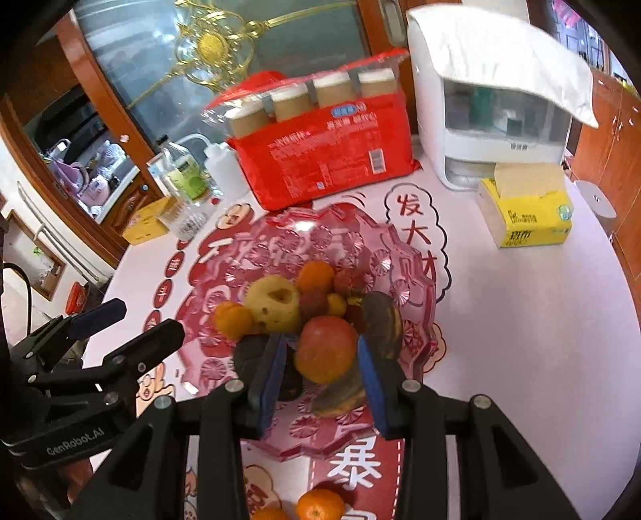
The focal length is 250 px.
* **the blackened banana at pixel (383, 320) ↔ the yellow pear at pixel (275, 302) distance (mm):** 110
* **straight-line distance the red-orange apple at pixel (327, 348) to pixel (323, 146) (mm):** 282
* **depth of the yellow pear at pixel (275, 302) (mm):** 248
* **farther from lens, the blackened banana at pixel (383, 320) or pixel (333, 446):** blackened banana at pixel (383, 320)
